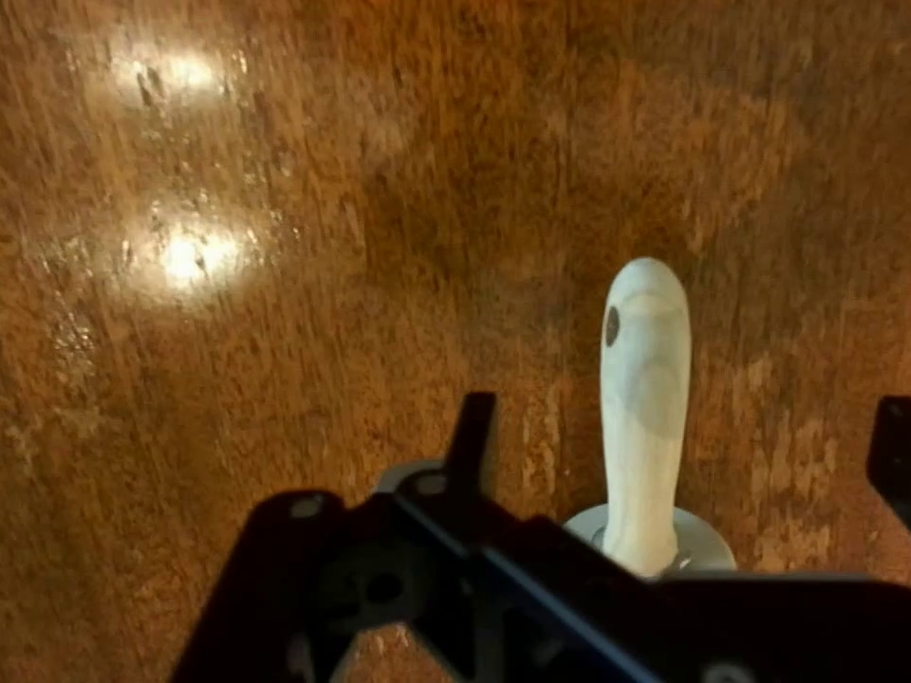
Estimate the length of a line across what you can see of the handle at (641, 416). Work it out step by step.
True size ≈ 2.2 cm
Edges: (601, 414), (686, 420)
Apparent size = sqrt((686 - 601)^2 + (420 - 414)^2) = 85 px
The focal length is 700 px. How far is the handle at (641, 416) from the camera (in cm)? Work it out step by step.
Depth = focal length * true size / apparent size = 700 * 2.2 / 85 = 18.1 cm
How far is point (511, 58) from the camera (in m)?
0.17
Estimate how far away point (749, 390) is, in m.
0.23
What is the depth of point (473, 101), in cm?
17.5
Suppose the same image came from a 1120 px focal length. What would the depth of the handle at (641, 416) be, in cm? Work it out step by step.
Depth = focal length * true size / apparent size = 1120 * 2.2 / 85 = 29.0 cm
